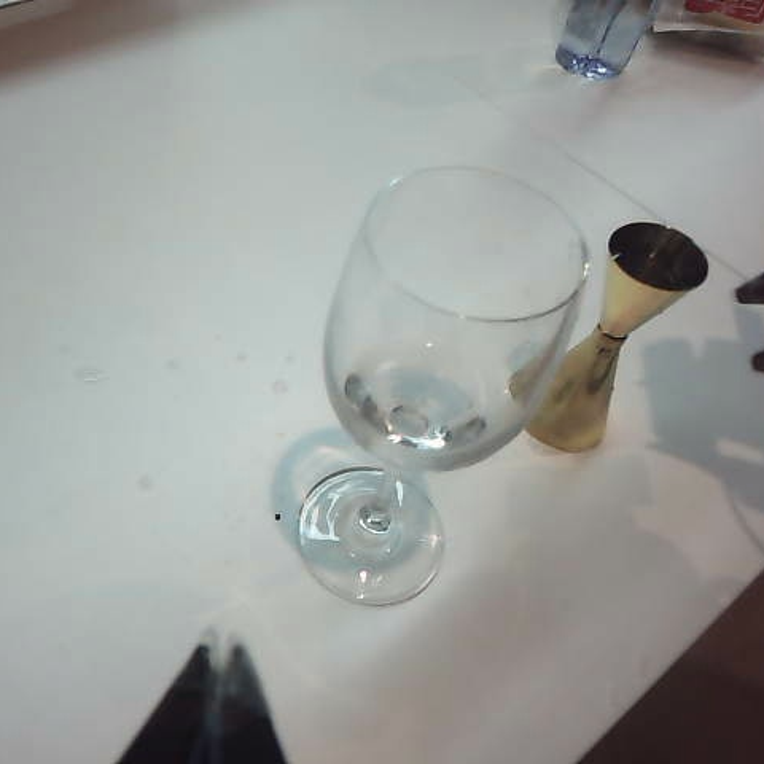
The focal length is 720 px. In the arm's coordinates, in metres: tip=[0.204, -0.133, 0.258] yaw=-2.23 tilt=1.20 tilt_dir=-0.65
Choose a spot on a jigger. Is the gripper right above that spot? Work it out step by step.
Jigger: at (654, 263)
Where the gripper would land: below the picture
Gap right in the picture ≈ 0.173 m
Gap up in the picture ≈ 0.226 m
Picture right, in the arm's axes = (cos(yaw), sin(yaw)) = (cos(-2.23), sin(-2.23)) = (-0.612, -0.790)
Picture up, in the arm's axes = (-sin(yaw), cos(yaw)) = (0.790, -0.612)
Move = gap right × picture right + gap up × picture up = 0.173 × (-0.612, -0.790) + 0.226 × (0.790, -0.612) = (0.073, -0.275) m
Goal = tip + move = (0.204, -0.133) + (0.073, -0.275) = (0.277, -0.408) m
Distance to move = √(0.073² + (-0.275)²) = 0.285 m
Lined up (within 0.02 m)? 0.285 ≥ 0.02, so no
